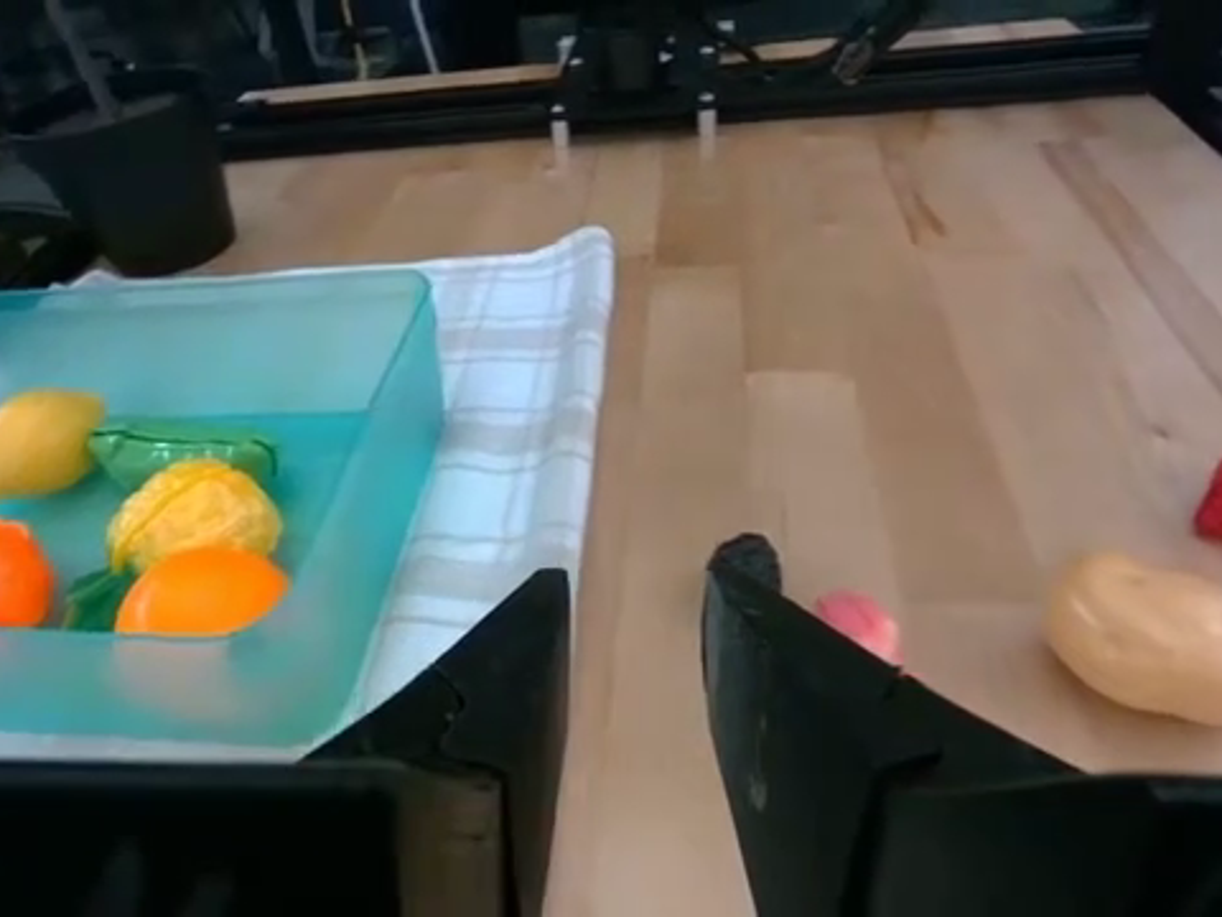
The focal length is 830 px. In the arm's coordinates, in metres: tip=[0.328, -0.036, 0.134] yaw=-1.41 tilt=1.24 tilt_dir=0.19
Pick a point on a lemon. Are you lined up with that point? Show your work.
Lemon: at (31, 439)
Going straight down, the gripper lands: below the image
Error right in the image ≈ -0.242 m
Error up in the image ≈ 0.198 m
Image right, in the arm's axes = (cos(yaw), sin(yaw)) = (cos(-1.41), sin(-1.41)) = (0.160, -0.987)
Image up, in the arm's axes = (-sin(yaw), cos(yaw)) = (0.987, 0.160)
Move = error right × image right + error up × image up = -0.242 × (0.160, -0.987) + 0.198 × (0.987, 0.160) = (0.157, 0.271) m
Goal = tip + move = (0.328, -0.036) + (0.157, 0.271) = (0.485, 0.235) m
Length of the move = √(0.157² + 0.271²) = 0.313 m
Lined up (within 0.02 m)? 0.313 ≥ 0.02, so no
